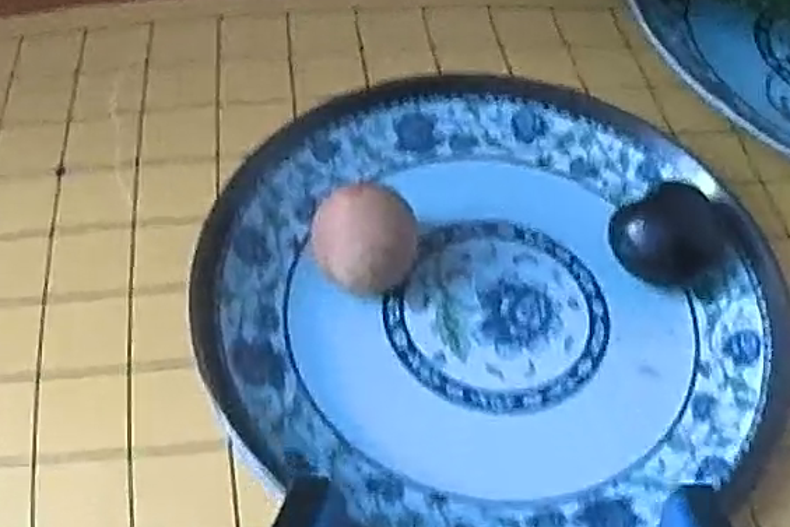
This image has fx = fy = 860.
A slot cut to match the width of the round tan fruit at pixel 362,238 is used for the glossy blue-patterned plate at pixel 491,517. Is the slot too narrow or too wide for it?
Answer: too narrow
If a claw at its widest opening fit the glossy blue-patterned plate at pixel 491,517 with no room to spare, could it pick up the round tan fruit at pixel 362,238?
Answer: yes
